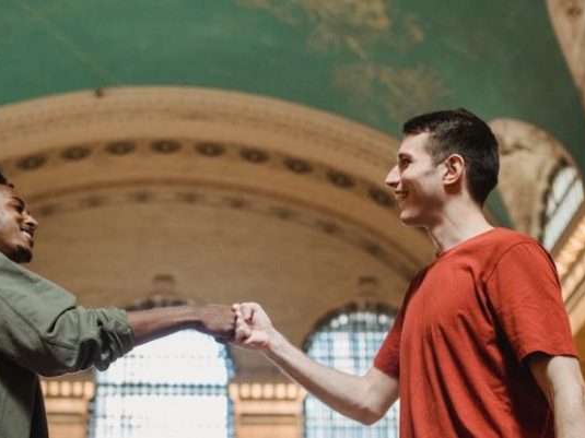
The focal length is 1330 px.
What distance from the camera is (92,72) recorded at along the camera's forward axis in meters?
16.0

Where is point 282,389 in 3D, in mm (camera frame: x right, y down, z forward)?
(-137, 2377, 18472)

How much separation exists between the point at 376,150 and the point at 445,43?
2.12 m

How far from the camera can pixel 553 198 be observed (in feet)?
52.1

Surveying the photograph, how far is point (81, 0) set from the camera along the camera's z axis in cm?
1496

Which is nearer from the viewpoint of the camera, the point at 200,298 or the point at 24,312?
the point at 24,312

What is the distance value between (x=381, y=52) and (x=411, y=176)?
11.4 m

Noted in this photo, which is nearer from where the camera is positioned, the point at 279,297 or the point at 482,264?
the point at 482,264

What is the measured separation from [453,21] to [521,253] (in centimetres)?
1106

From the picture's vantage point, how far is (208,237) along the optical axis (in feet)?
62.6

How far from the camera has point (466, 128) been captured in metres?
4.36

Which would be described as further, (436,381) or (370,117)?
(370,117)

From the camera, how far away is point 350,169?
17.6m

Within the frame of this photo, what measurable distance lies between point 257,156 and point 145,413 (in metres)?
3.91

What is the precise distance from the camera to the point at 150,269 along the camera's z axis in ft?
61.9

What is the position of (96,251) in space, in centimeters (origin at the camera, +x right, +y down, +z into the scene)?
(-281, 47, 1893)

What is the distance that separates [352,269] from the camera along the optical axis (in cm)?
1912

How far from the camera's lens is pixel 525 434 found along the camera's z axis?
380 centimetres

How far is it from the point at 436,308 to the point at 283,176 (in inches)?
558

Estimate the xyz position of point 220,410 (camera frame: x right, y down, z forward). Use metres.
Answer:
(-1.01, 2.68, 18.54)

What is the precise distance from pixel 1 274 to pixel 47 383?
14.3m
